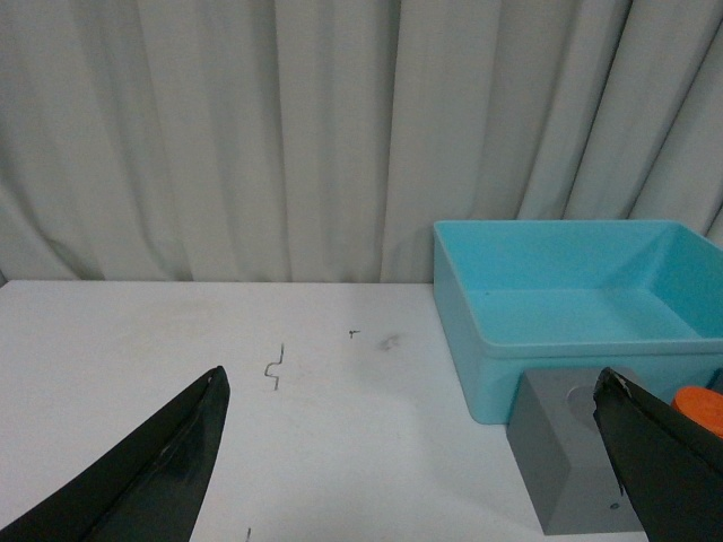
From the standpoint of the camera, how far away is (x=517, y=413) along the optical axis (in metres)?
0.378

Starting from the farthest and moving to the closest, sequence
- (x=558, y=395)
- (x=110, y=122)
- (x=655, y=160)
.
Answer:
1. (x=655, y=160)
2. (x=110, y=122)
3. (x=558, y=395)

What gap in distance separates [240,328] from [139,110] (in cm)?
26.8

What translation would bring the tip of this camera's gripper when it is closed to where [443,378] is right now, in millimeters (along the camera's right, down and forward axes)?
(77, 84, 366)

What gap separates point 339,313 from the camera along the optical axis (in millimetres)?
563

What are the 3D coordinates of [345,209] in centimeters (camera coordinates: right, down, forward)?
(-1.9, -8.4, 55.5)

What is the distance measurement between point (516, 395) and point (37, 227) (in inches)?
23.98

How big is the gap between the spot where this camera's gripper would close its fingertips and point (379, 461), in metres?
0.313

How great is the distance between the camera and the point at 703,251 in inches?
20.39

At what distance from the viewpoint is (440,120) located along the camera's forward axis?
0.480 metres

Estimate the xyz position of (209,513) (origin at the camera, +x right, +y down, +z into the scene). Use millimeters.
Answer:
(-116, 181, 344)

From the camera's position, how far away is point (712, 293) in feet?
1.658

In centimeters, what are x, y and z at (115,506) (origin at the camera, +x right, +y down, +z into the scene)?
(-3.4, 3.2, 6.2)

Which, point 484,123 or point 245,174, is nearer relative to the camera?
point 484,123

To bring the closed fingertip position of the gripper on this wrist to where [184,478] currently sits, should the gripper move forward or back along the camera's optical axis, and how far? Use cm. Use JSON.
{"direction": "back", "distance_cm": 2.1}

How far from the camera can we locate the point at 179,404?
0.084 m

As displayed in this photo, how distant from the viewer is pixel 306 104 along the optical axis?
473 mm

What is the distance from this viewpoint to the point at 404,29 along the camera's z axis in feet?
1.404

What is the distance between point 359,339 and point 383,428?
0.128 metres

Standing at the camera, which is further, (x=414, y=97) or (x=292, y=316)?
(x=292, y=316)

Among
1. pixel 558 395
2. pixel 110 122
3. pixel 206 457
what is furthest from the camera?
pixel 110 122

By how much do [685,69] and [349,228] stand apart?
15.72 inches

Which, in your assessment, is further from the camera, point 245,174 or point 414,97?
point 245,174

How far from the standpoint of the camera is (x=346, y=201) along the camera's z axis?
548mm

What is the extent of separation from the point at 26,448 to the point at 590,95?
2.126 feet

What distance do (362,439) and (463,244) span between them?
277 millimetres

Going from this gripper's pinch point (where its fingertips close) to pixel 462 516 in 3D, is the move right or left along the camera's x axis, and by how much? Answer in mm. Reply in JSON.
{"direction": "right", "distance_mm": 69}
